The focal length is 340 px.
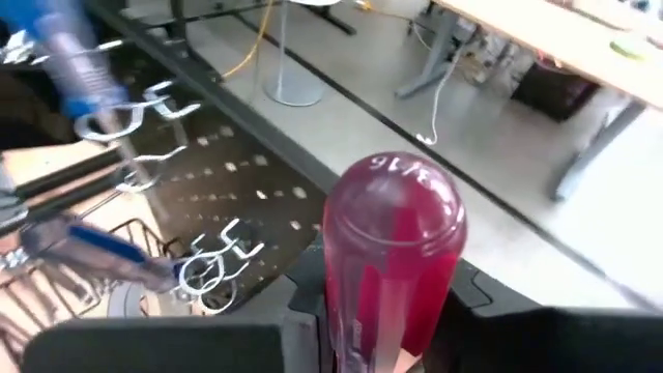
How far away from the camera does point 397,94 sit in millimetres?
2401

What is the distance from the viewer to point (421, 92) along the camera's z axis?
250.4cm

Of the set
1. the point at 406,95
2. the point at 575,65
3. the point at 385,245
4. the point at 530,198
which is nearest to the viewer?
the point at 385,245

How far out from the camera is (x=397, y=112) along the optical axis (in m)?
2.286

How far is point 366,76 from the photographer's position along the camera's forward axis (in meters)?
2.525

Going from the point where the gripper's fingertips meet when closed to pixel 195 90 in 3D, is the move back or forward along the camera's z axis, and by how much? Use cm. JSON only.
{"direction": "forward", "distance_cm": 7.2}

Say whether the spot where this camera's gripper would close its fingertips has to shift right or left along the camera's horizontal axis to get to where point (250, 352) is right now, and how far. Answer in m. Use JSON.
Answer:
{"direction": "left", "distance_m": 0.020}

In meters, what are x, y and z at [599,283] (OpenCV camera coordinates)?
(1.306, 0.480, 1.657)

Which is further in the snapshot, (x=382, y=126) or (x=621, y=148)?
(x=621, y=148)

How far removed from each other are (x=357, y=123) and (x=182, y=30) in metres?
1.364

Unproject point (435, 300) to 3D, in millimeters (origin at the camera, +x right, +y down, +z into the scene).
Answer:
(18, 21, 63)

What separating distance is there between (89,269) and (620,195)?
277.8 centimetres

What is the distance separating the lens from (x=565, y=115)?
8.234 ft

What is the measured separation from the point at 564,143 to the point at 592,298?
4.163 feet

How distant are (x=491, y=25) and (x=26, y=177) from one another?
1.938 metres

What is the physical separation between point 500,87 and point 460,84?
0.370 meters

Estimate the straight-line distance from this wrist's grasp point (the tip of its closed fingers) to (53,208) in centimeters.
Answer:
66.2

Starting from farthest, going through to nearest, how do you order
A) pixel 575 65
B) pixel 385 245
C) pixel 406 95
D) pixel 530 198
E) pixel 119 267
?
pixel 406 95 > pixel 530 198 > pixel 575 65 > pixel 119 267 > pixel 385 245

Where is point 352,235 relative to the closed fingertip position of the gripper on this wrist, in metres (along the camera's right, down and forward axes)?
(-0.008, -0.011, -0.054)

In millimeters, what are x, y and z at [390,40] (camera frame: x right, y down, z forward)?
(463, -1305, 2972)

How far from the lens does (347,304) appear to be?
0.063m

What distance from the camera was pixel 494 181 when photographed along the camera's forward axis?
2014mm

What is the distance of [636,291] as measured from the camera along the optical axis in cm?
166.3

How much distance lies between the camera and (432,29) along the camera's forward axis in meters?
3.046

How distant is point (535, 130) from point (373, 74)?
4.172 feet

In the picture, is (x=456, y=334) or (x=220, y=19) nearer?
(x=456, y=334)

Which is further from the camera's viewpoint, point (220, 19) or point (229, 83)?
point (220, 19)
